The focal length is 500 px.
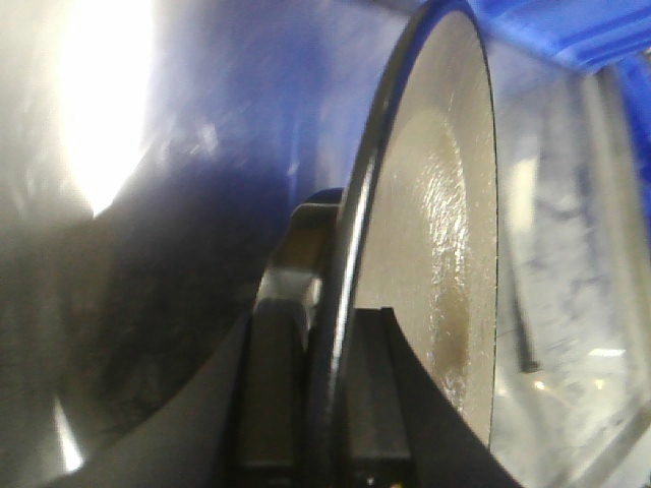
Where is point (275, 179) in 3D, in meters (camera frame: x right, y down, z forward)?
(-0.019, -0.022, 0.249)

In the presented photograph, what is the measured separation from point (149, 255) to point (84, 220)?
0.027 metres

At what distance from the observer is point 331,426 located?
0.077m

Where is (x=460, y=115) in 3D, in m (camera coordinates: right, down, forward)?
(0.057, -0.042, 0.196)

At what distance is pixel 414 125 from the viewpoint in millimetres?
167

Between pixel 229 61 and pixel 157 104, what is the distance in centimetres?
4.9

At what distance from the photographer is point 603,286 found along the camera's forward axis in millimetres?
540

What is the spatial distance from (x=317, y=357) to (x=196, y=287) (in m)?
0.136

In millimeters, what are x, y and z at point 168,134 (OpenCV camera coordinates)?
(-61, -37, 213)

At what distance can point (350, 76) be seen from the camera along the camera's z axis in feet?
1.008

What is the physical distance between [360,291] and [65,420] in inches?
4.22

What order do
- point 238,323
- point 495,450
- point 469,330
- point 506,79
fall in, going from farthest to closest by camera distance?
point 506,79 > point 495,450 > point 469,330 > point 238,323

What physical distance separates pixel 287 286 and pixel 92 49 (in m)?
0.148

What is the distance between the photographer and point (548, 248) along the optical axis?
45.5 centimetres

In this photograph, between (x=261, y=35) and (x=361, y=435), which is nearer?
(x=361, y=435)

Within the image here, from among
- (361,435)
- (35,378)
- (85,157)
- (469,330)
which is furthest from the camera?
(469,330)

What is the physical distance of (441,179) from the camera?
201 mm

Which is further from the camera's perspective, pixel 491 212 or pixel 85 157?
pixel 491 212

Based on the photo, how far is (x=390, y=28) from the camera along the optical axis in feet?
1.134

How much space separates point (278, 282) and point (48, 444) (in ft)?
0.369

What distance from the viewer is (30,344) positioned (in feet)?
0.544

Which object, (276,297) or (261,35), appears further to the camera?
(261,35)

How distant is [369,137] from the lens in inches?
3.85
